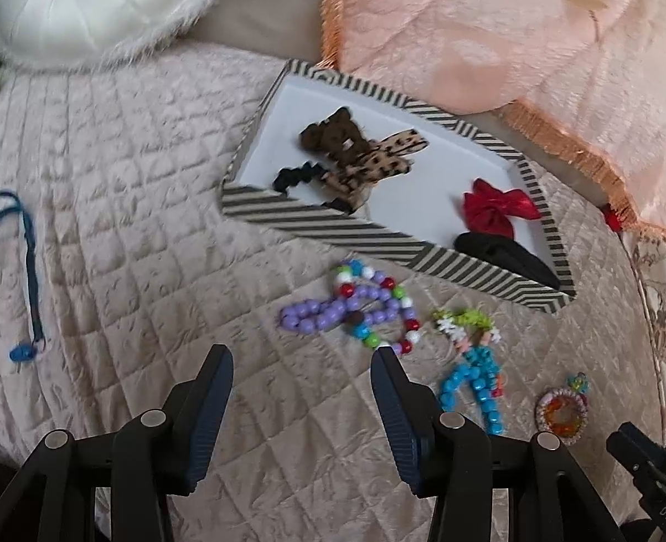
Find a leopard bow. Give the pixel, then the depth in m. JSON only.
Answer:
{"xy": [377, 164], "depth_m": 0.242}

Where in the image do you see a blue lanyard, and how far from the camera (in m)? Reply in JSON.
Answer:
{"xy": [28, 266], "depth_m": 0.155}

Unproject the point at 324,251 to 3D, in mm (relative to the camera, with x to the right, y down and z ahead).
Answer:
(-6, -14, 249)

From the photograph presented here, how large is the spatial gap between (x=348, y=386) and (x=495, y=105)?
1.485ft

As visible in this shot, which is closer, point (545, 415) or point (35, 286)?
point (35, 286)

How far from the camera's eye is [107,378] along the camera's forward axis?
5.98 inches

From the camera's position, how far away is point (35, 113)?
237mm

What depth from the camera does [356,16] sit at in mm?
371

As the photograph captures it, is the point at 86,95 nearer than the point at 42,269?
No

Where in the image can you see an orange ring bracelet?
(561,413)

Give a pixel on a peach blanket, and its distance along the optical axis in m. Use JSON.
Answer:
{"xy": [499, 11], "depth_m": 0.338}

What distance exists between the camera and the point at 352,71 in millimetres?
438

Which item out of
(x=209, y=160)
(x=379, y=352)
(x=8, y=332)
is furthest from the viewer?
(x=209, y=160)

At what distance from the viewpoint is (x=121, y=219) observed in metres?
0.210

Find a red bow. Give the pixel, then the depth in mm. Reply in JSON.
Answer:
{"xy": [493, 208], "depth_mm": 320}

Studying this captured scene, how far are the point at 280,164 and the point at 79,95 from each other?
262 millimetres

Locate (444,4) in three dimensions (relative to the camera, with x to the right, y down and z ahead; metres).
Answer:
(0.166, -0.367, 0.350)

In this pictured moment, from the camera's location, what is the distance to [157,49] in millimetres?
330

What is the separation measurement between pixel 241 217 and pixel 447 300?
0.171m

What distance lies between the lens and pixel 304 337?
20.7 centimetres

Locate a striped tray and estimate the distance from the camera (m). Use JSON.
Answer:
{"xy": [321, 223], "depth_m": 0.233}

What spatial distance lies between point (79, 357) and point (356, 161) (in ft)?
0.795

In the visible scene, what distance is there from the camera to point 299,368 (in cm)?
19.4
